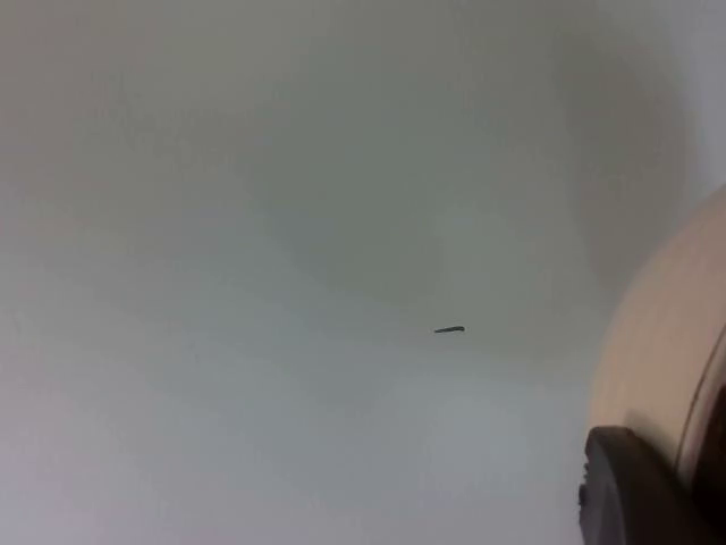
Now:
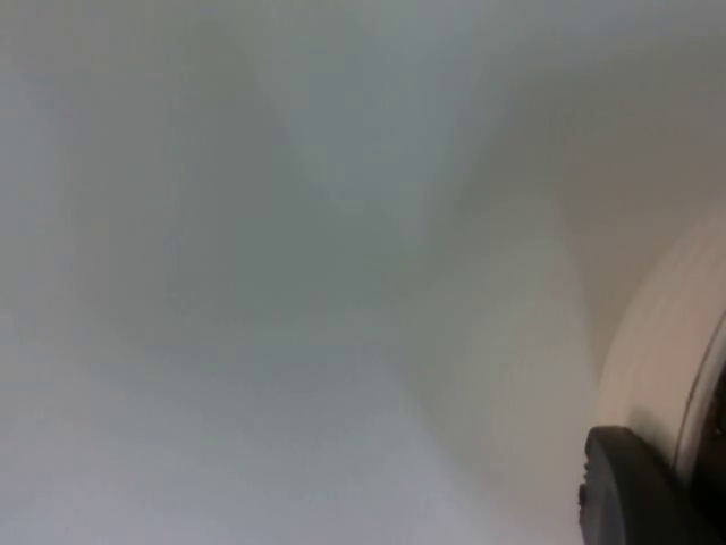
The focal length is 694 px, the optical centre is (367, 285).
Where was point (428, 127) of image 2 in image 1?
[324, 33]
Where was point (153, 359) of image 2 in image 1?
[96, 197]
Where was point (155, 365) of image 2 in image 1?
[97, 202]
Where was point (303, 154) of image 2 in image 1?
[225, 44]
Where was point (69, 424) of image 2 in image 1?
[24, 243]
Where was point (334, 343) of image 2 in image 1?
[241, 197]
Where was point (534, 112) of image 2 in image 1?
[405, 31]
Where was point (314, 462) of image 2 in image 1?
[221, 290]
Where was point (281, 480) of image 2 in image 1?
[194, 303]
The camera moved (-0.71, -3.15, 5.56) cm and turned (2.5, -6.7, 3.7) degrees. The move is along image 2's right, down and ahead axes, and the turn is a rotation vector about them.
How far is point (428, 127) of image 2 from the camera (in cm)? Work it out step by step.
In image 1: (324, 33)
Lens distortion: small
With the camera's turn undone = (324, 33) rotated by (-2.5, 6.7, -3.7) degrees = (390, 68)
Shift in y = 68 - 127 = -59 px
Pixels from centre = 68 - 285 = -217 px
Depth = (focal length · move down - pixels from centre · move ahead) / shift = (694 · (-3.15) - (-217) · 5.56) / (-59) = (-2186.1 - (-1206.52)) / (-59) = -979.58 / (-59) = 16.6 cm
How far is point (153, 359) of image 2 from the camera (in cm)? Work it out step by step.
In image 1: (96, 197)
Lens distortion: small
With the camera's turn undone = (96, 197) rotated by (-2.5, 6.7, -3.7) degrees = (183, 245)
Shift in y = 245 - 359 = -114 px
Pixels from centre = 245 - 285 = -40 px
Depth = (focal length · move down - pixels from centre · move ahead) / shift = (694 · (-3.15) - (-40) · 5.56) / (-114) = (-2186.1 - (-222.4)) / (-114) = -1963.7 / (-114) = 17.2 cm
